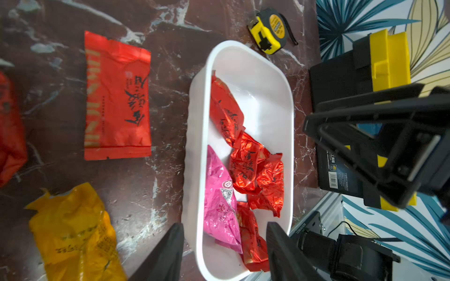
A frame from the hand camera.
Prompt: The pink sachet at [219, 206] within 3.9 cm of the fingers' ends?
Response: no

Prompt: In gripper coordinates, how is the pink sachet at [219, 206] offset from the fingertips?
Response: left by 0.6 cm / down by 5.7 cm / forward by 6.6 cm

